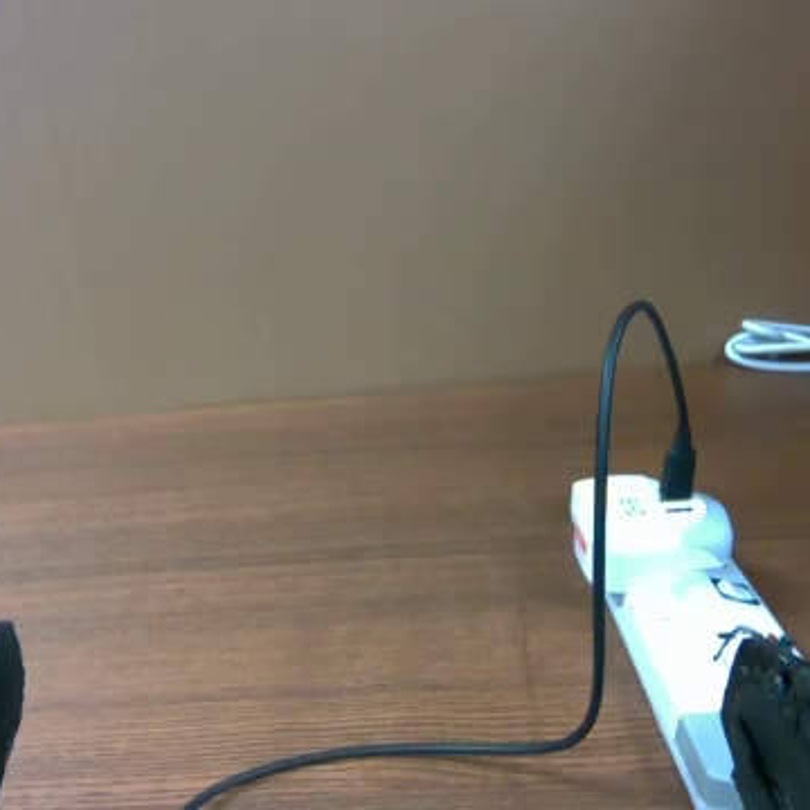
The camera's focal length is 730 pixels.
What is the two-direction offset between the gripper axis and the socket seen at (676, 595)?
right: 5.4 inches, down: 5.8 inches

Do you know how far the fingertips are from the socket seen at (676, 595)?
approx 11.1 inches

